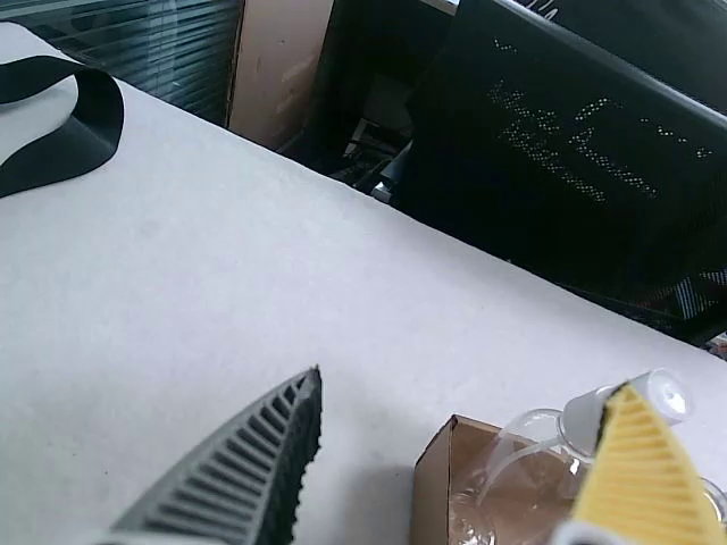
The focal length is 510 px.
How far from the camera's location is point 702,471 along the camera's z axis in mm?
373

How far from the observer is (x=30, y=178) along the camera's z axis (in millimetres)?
369

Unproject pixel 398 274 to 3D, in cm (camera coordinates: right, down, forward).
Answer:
(2.9, 0.0, 43.3)

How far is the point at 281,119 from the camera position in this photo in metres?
1.539

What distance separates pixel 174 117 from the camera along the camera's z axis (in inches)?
19.67

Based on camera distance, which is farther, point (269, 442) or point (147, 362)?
point (147, 362)

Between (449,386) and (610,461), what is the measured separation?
25.9 centimetres

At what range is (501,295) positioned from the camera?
0.458 meters

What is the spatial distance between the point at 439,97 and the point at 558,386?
35.6 cm

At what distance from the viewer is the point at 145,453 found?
25.8cm

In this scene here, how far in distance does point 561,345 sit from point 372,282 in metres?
0.169

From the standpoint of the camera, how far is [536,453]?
210 millimetres

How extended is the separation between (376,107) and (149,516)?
1909 millimetres

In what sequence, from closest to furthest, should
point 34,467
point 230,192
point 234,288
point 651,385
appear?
point 651,385, point 34,467, point 234,288, point 230,192

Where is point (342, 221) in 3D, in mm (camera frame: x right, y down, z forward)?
(-19, -48, 463)

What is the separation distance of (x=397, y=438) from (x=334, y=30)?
1.526 m

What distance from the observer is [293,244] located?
41.8cm

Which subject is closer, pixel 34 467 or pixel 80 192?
pixel 34 467

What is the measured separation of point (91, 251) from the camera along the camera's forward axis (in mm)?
345

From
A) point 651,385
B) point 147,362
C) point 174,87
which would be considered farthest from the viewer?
point 174,87

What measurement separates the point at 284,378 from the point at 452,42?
15.63 inches

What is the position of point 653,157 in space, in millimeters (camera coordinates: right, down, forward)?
(279, -113, 496)
